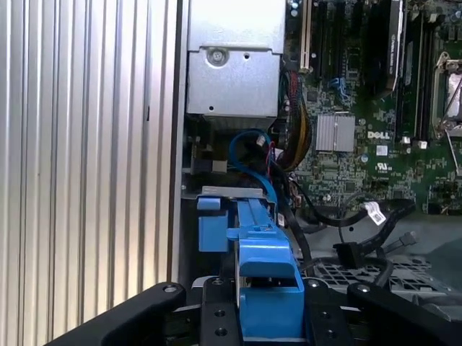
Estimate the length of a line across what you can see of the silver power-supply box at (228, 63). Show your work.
Physical size: about 6.1 cm
Endpoints: (189, 63), (279, 65)
Size in pixels = sqrt((279 - 189)^2 + (65 - 63)^2) = 90 px
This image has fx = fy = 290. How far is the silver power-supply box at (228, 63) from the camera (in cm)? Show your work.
Depth = focal length * physical size / size in pixels = 290 * 6.1 / 90 = 19.7 cm
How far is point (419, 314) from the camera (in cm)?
9.2
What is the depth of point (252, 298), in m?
0.099
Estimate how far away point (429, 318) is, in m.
0.089
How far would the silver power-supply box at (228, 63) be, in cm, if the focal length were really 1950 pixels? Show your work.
Depth = focal length * physical size / size in pixels = 1950 * 6.1 / 90 = 132.2 cm
